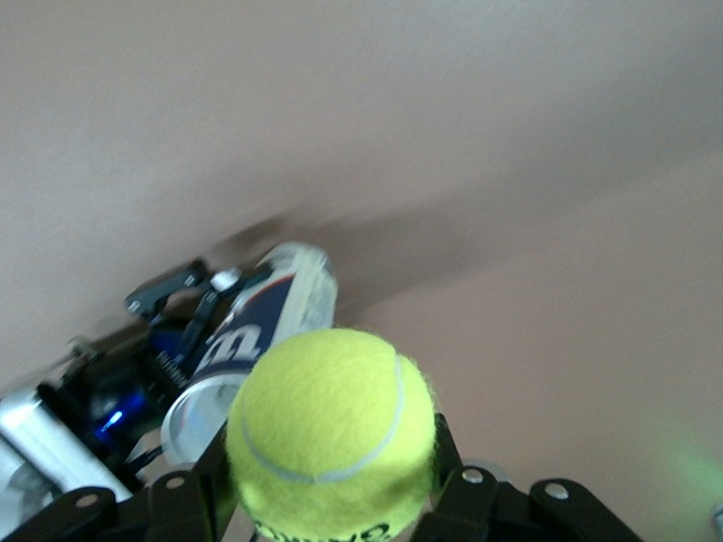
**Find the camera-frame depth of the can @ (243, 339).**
About 23.5cm

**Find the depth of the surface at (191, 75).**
About 34.0cm

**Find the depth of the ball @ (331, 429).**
About 11.4cm

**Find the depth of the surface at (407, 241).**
About 39.5cm

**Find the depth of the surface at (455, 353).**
About 44.3cm

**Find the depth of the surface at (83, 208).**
About 38.2cm

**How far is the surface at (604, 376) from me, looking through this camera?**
About 45.4cm

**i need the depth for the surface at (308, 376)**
About 12.1cm

